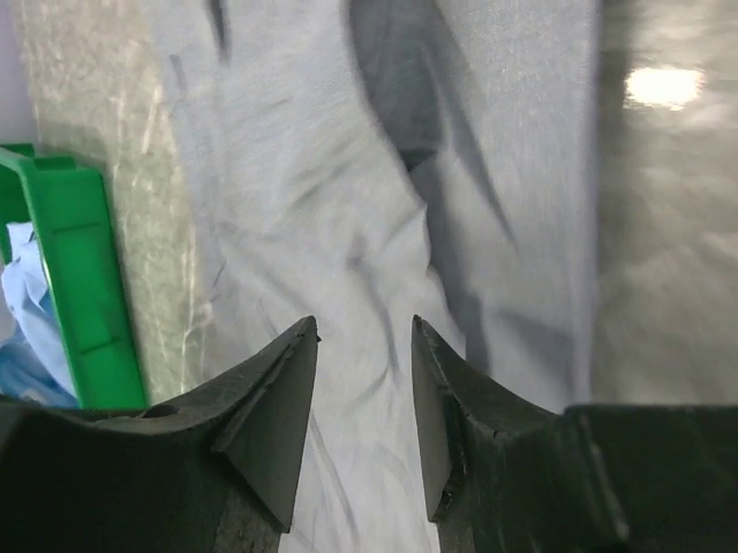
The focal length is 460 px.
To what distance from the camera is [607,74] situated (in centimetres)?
12.5

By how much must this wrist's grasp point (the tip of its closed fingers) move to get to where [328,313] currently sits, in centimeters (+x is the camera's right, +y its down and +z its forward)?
(-2.1, 0.2, 8.8)

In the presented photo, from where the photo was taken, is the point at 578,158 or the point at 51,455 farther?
the point at 578,158

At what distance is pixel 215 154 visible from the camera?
274mm

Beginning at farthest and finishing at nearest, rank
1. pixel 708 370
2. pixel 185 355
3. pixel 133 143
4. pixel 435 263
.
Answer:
pixel 185 355 → pixel 133 143 → pixel 435 263 → pixel 708 370

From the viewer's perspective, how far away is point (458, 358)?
106 mm

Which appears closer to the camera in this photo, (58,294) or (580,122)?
(580,122)

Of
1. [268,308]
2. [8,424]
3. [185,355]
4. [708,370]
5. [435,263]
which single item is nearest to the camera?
[8,424]

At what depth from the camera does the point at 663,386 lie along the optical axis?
13.5 cm

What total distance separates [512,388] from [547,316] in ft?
0.114

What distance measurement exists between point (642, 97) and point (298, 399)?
122 millimetres

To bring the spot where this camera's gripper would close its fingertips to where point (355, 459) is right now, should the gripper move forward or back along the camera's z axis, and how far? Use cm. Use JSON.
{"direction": "forward", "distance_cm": 10.6}

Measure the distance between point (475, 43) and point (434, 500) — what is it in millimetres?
136

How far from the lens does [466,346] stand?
0.182 metres

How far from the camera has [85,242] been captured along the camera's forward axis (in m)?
0.419

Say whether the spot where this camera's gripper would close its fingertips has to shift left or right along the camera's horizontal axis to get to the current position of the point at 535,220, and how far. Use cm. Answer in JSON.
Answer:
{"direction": "right", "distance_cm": 5.7}

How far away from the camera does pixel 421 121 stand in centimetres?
16.7

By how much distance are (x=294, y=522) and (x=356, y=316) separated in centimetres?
19.9

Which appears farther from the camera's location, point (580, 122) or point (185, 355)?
point (185, 355)

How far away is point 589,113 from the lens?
0.427 ft

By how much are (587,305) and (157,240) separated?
1.104 ft

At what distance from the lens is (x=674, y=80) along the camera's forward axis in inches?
4.53

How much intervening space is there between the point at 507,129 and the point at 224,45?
172 mm

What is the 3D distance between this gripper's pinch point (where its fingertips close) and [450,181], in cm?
6.4

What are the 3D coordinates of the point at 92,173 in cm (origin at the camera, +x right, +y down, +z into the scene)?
(-26.2, -9.3, 41.3)

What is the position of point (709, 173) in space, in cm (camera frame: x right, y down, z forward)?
(8.5, -2.6, 11.5)

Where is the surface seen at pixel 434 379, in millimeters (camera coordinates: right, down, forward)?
(11, 22, 93)
